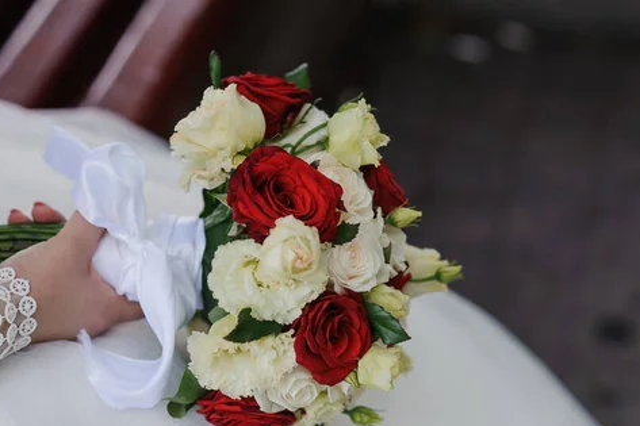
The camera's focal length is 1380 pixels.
Input: How wide is the white satin ribbon at (x=131, y=263), for grasping purposes?
Output: 7.1 centimeters
Input: At what distance from the camera does the bridal bouquet appear?
Output: 79.6 centimeters
